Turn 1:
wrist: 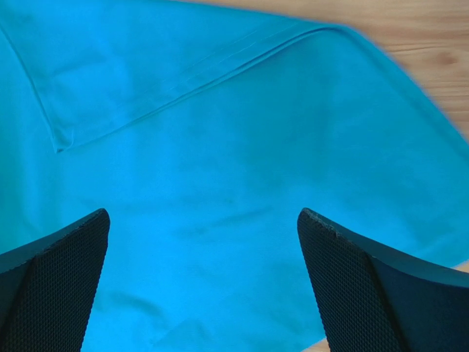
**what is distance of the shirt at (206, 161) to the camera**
Around 26.1 cm.

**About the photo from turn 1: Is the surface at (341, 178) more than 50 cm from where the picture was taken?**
No.

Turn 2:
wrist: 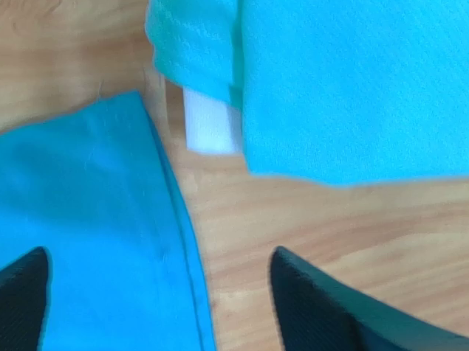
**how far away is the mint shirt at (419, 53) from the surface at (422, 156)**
Around 3.9 cm.

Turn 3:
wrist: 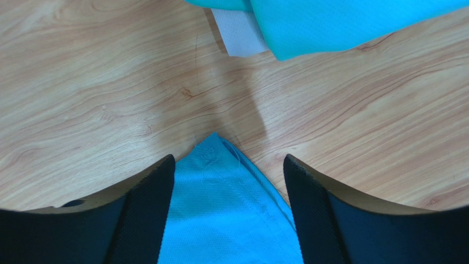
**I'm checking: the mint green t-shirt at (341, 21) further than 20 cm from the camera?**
No.

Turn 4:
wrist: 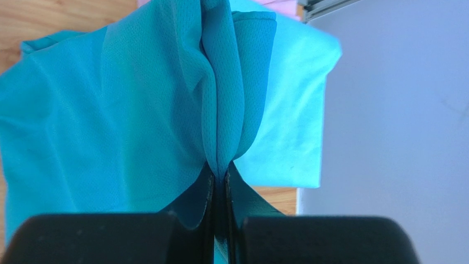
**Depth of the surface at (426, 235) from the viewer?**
Around 35.5 cm.

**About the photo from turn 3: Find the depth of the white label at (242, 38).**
Around 12.9 cm.

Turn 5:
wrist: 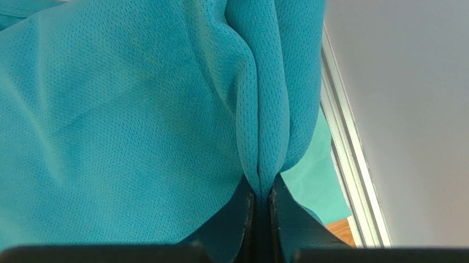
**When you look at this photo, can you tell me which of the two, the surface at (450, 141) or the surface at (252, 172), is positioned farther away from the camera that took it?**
The surface at (450, 141).

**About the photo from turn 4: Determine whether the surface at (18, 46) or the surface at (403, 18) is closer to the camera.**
The surface at (18, 46).

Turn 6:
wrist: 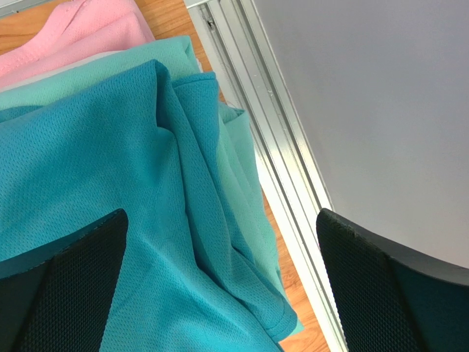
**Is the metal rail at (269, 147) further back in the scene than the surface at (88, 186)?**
Yes.

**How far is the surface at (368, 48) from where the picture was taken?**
Around 18.2 cm.

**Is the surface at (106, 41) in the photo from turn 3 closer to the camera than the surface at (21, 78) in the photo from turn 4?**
Yes.

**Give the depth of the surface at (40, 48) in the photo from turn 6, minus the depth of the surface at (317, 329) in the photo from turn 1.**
-6.3 cm.

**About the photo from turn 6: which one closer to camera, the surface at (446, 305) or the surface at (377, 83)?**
The surface at (446, 305).

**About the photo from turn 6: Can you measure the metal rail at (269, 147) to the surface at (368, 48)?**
Around 13.3 cm.

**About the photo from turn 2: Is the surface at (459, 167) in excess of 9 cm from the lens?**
Yes.

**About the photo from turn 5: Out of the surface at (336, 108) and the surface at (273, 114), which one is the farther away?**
The surface at (336, 108).

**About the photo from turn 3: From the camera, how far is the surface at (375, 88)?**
Around 17.2 cm.

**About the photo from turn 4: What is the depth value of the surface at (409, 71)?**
Around 38.0 cm.

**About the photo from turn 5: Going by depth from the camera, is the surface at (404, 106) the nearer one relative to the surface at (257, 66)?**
No.

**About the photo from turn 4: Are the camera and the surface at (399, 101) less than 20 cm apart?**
No.

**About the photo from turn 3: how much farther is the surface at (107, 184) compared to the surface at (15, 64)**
Around 3.2 cm.

